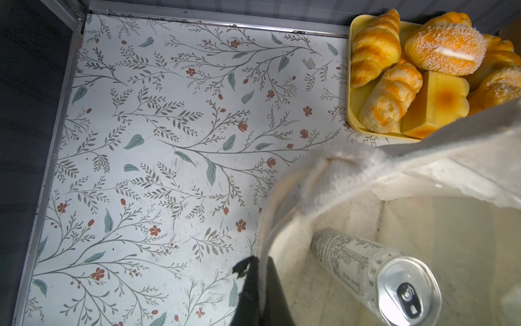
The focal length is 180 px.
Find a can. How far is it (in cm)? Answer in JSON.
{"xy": [391, 282], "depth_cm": 14.8}
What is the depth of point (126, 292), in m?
0.26
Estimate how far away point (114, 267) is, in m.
0.26
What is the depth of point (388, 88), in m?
0.29
